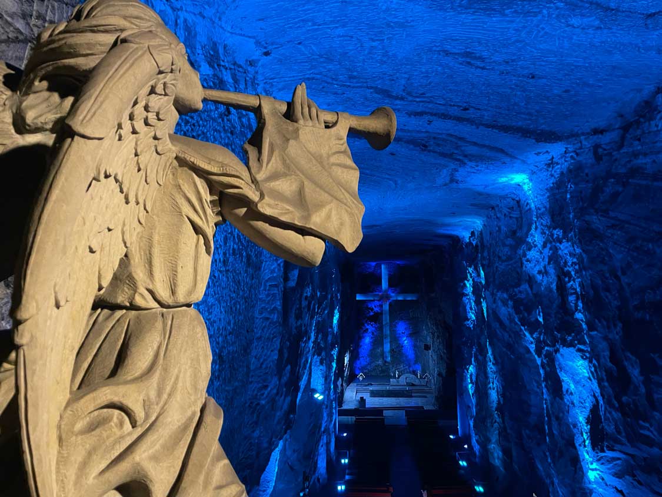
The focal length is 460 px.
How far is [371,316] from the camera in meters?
9.85

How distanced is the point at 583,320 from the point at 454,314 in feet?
12.1

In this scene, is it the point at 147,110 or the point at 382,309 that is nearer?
the point at 147,110

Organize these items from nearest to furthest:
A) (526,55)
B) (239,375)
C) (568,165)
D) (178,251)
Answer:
(178,251), (526,55), (239,375), (568,165)

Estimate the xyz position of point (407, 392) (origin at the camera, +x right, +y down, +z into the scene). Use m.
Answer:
(1.48, 2.78, 8.94)

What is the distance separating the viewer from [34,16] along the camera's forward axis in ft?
3.81

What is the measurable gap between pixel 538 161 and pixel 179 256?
303cm

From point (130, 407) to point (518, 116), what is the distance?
2470mm

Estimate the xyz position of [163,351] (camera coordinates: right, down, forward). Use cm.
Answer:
(-30, 18, 82)

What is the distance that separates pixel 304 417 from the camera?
4438mm

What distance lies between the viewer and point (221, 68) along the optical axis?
79.4 inches

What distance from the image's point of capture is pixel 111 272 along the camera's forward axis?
2.46 ft

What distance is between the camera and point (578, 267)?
3.01 metres

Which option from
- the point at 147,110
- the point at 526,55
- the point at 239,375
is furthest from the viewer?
the point at 239,375

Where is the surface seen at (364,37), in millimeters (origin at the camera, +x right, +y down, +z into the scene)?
(138, -866, 1908)

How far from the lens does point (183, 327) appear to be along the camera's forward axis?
0.86 m

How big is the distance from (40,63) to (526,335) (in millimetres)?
4021

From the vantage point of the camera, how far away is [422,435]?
695 cm

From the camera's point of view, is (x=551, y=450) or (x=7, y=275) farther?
(x=551, y=450)

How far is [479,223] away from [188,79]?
4.73m

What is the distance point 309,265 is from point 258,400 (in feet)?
6.25

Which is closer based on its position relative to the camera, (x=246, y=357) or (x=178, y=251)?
(x=178, y=251)

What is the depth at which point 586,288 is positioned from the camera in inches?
115
